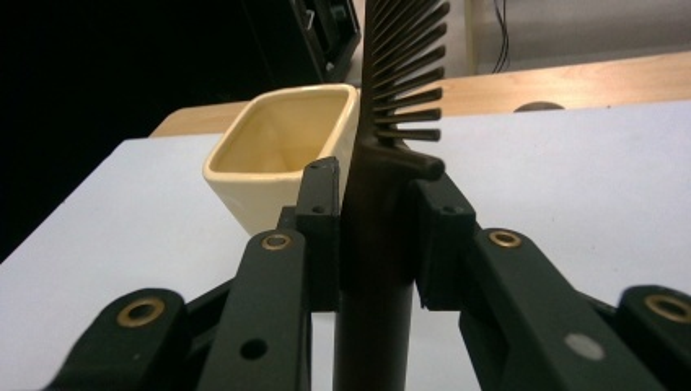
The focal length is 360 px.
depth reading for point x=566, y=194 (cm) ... 25
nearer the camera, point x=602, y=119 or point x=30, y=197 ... point x=602, y=119
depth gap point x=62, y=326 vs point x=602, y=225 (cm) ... 8
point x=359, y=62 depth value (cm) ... 188
